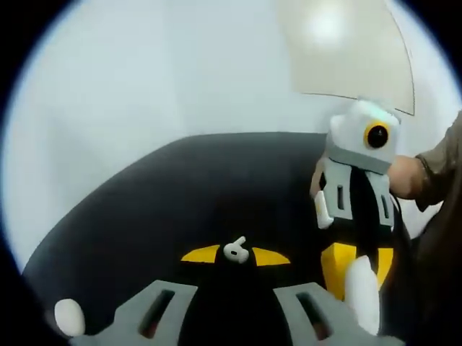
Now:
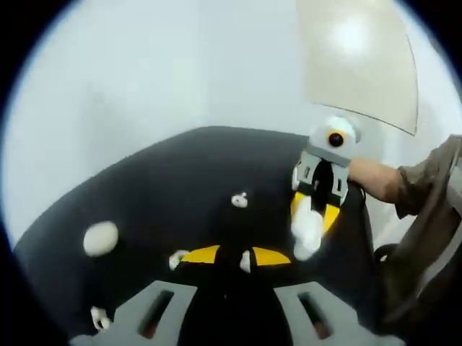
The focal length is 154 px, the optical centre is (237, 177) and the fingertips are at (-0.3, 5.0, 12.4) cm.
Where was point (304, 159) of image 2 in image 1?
[330, 173]
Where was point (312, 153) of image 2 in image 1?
[337, 161]
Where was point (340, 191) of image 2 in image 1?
[388, 217]
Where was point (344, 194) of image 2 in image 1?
[392, 220]
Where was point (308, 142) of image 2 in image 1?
[330, 143]
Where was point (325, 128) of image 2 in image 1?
[362, 120]
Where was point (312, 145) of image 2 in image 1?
[340, 148]
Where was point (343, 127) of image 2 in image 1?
[384, 116]
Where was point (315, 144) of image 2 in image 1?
[344, 146]
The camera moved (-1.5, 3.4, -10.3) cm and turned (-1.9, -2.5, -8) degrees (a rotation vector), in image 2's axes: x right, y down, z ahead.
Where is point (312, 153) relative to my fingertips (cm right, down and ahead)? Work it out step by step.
In image 1: (337, 161)
Lens distortion: too large to triangulate
Depth by eye ≈ 22.3 cm
Right of the camera ≈ 12.0 cm
Down from the camera ≈ -3.8 cm
Offset = (right, down, depth) - fingertips = (12.0, -3.8, 22.3) - (-0.3, 5.0, 12.4) = (12.3, -8.8, 9.9) cm
Would closing now pinch that exact spot? no
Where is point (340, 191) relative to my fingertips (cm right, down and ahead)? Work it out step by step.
In image 1: (388, 217)
Lens distortion: too large to triangulate
Depth by eye ≈ 18.0 cm
Right of the camera ≈ 14.5 cm
Down from the camera ≈ 1.9 cm
Offset = (right, down, depth) - fingertips = (14.5, 1.9, 18.0) - (-0.3, 5.0, 12.4) = (14.8, -3.1, 5.6) cm
Would closing now pinch that exact spot? no
